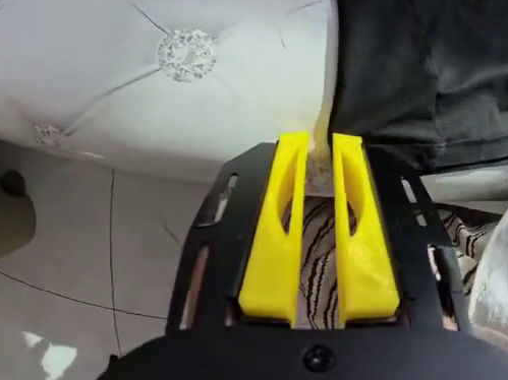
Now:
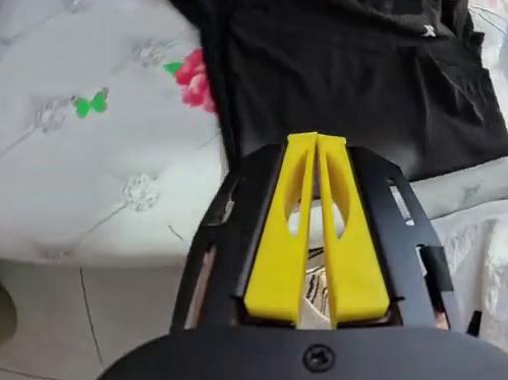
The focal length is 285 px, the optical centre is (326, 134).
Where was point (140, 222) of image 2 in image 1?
[180, 98]
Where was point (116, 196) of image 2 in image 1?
[149, 55]
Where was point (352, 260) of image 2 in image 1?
moved
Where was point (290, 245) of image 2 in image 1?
moved
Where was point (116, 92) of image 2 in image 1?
out of view
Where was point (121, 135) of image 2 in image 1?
out of view
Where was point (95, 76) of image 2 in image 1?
out of view
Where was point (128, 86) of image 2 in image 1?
out of view
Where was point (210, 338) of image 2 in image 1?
on the gripper
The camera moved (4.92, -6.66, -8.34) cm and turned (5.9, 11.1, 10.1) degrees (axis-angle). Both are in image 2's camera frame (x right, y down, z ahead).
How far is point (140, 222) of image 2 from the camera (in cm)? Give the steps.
Same point in image 1: (180, 98)
Lens distortion: too large to triangulate
Depth by eye: about 21.5 cm
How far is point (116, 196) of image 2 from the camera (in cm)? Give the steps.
Same point in image 1: (149, 55)
Lens distortion: too large to triangulate
Depth by eye: about 20.9 cm
